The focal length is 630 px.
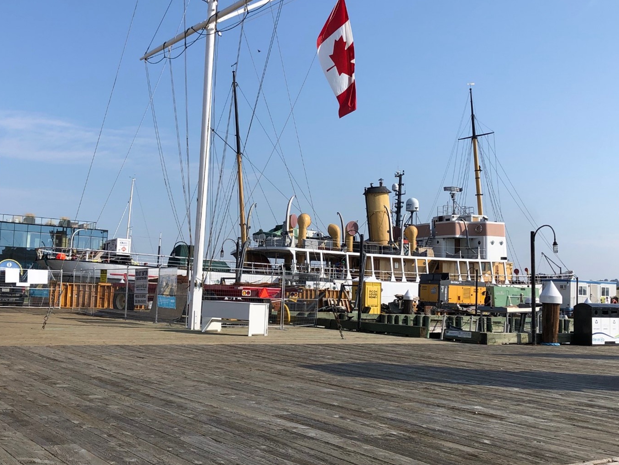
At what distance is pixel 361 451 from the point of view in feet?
15.2

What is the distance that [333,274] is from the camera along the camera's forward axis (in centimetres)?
4257

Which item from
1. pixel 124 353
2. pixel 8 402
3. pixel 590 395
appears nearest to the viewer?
pixel 8 402

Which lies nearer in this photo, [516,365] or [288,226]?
[516,365]

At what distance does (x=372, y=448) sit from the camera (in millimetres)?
4751

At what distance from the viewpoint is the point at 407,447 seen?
4.81 meters

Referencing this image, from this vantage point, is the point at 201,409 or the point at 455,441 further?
the point at 201,409

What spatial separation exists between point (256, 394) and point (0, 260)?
44.8m

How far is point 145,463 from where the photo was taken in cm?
409

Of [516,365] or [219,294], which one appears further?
[219,294]

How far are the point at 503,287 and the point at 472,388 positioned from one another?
3259cm

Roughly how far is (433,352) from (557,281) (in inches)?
1443

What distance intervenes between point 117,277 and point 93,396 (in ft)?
99.1

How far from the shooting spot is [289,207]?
1651 inches

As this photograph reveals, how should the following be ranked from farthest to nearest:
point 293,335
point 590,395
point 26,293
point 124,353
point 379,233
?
point 379,233, point 26,293, point 293,335, point 124,353, point 590,395

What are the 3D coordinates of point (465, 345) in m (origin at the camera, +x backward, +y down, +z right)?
(-17.13, 3.04, 4.24)

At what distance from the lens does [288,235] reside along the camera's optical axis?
136 feet

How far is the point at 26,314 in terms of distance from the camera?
2335 cm

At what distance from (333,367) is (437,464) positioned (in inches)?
235

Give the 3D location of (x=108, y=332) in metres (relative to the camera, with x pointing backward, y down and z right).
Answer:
(-15.73, 2.49, -4.99)

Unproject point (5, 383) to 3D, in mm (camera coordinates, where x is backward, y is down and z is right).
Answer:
(-7143, 1703, -3436)

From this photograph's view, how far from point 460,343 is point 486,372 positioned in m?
7.59

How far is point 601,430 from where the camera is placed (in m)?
5.65
